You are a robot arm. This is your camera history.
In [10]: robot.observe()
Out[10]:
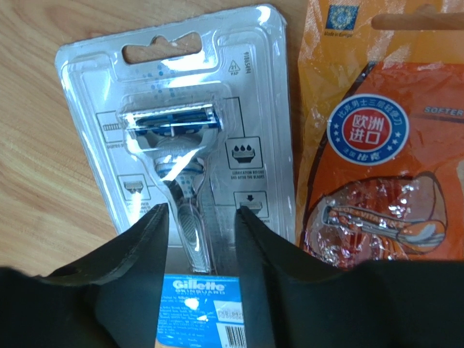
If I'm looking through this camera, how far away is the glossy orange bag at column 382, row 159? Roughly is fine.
Judging by eye, the glossy orange bag at column 382, row 159 is 112 millimeters from the camera.
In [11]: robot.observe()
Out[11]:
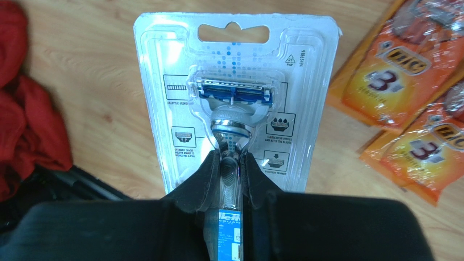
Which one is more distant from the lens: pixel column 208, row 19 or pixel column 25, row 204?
As for pixel column 208, row 19 and pixel column 25, row 204, the farther away is pixel column 25, row 204.
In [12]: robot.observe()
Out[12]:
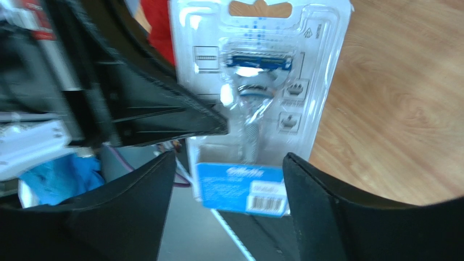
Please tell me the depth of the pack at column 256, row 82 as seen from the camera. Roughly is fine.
The depth of the pack at column 256, row 82 is 150 millimeters.
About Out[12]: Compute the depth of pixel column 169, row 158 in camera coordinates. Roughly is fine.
The range from the camera to pixel column 169, row 158 is 136 millimeters.
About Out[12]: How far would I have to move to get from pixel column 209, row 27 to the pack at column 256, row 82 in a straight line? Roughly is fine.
Between pixel column 209, row 27 and the pack at column 256, row 82, the distance is 44 millimeters.
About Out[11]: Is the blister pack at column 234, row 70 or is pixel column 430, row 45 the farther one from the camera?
Of the blister pack at column 234, row 70 and pixel column 430, row 45, the one sitting further away is pixel column 430, row 45.
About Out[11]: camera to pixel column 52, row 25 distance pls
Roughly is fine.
Pixel column 52, row 25 is at a depth of 321 millimeters.
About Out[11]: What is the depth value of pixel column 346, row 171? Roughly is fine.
Judging by eye, pixel column 346, row 171 is 253 millimeters from the camera.
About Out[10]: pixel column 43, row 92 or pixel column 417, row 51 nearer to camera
In the comparison between pixel column 43, row 92 and pixel column 417, row 51, the closer to the camera is pixel column 417, row 51.
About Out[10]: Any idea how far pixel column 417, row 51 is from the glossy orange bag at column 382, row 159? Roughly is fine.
In the real scene, pixel column 417, row 51 and the glossy orange bag at column 382, row 159 are separated by 36 millimeters, point to point.
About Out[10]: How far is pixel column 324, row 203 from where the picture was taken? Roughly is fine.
Along the camera's viewing axis, pixel column 324, row 203 is 131 millimeters out.
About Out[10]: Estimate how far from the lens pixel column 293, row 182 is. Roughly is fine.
The image puts pixel column 293, row 182 at a depth of 146 millimeters.
